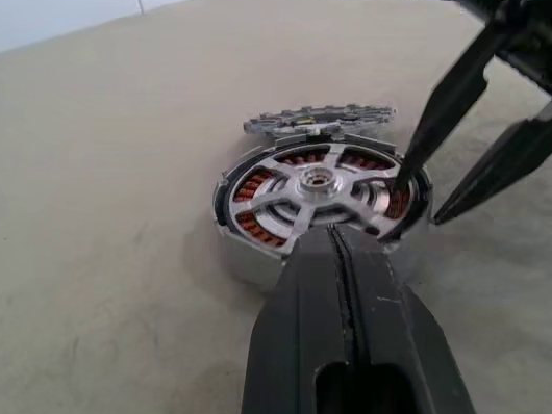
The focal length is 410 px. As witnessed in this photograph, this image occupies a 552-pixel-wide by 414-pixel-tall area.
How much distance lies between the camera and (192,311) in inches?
6.52

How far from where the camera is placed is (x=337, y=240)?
0.275 feet

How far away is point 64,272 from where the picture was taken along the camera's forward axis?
0.192 m

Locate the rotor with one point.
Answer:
(310, 182)

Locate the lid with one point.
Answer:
(319, 118)

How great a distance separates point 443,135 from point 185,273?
126 mm

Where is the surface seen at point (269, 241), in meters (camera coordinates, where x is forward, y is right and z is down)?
(0.159, -0.002, 0.014)

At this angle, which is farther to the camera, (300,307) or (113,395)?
(113,395)

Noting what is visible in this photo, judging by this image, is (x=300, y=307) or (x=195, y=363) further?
(x=195, y=363)

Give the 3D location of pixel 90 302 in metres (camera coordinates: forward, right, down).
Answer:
(0.175, -0.078, 0.040)

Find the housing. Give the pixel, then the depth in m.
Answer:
(319, 206), 0.168 m

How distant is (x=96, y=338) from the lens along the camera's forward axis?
0.522 feet

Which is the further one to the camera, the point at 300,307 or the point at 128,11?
the point at 128,11

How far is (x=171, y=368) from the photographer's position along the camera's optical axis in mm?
145

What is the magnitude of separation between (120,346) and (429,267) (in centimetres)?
12.4

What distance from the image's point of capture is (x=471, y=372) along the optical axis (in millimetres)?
125

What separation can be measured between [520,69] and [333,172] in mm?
85

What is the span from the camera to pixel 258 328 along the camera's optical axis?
66mm

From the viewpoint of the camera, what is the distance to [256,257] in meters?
0.154

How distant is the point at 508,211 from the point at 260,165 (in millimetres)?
118
